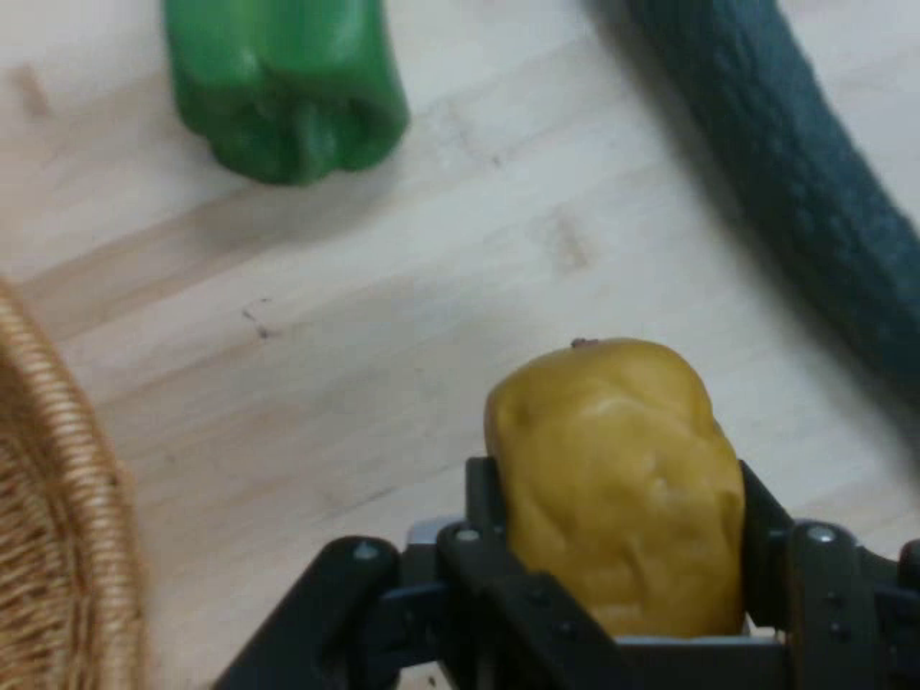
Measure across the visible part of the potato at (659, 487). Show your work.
True size ≈ 4.3 cm
Opposite edges: (505, 495), (744, 483)
Apparent size = √((744 − 505)² + (495 − 483)²) = 239 px
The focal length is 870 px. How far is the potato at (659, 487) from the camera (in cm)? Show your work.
Depth = focal length × true size / apparent size = 870 × 4.3 / 239 = 15.7 cm
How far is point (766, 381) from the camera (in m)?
0.272
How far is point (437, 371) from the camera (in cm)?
27.5
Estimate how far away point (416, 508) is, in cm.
27.0
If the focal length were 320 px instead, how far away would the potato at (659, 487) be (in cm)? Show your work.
Depth = focal length × true size / apparent size = 320 × 4.3 / 239 = 5.8 cm
